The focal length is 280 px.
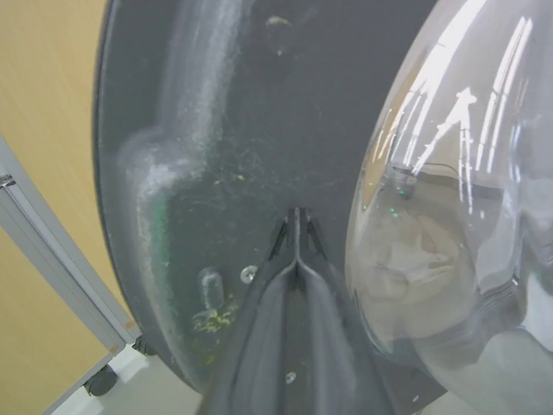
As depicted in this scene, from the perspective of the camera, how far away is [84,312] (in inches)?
23.31

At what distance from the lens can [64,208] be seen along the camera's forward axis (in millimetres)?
502

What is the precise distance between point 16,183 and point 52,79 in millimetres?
167

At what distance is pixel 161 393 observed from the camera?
0.67 m

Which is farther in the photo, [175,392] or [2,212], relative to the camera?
[175,392]

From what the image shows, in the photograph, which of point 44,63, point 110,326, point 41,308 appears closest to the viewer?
point 44,63

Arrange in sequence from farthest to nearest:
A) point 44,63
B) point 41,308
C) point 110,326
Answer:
point 110,326 → point 41,308 → point 44,63

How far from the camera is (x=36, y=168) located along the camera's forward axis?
45.9cm

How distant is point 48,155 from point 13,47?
156 mm

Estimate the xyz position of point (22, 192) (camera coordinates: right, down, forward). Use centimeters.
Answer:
(-39.6, -2.4, 46.0)

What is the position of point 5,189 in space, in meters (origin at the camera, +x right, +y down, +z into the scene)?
(-0.410, -0.028, 0.445)

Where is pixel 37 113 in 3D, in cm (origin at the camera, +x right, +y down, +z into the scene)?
(-35.6, -14.1, 43.4)

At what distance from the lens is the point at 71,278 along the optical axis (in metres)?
0.55

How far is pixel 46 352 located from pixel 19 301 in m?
0.14

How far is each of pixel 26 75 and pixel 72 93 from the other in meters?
0.06

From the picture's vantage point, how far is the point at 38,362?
0.57m

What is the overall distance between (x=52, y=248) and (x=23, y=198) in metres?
0.10

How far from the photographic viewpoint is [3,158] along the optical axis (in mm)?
434

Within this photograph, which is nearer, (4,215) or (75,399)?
(4,215)

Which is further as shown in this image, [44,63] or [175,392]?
[175,392]

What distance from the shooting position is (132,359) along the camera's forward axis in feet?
2.49

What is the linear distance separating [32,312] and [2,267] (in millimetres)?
107

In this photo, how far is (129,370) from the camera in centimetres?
73.7
